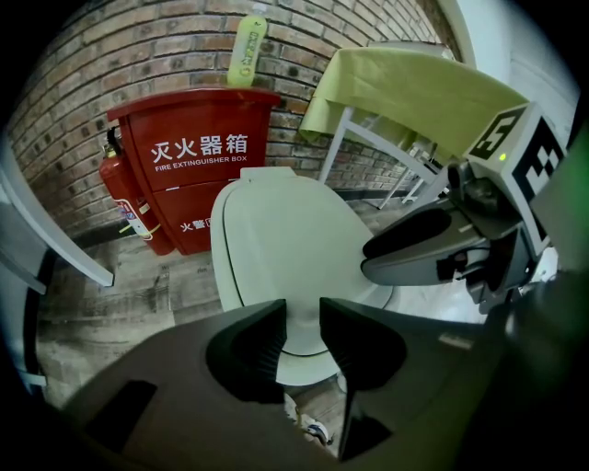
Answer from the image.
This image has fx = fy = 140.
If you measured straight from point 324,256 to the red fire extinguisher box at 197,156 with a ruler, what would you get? 13.4 inches.
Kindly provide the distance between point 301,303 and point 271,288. 1.1 inches.
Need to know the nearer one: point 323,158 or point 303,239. Point 303,239.
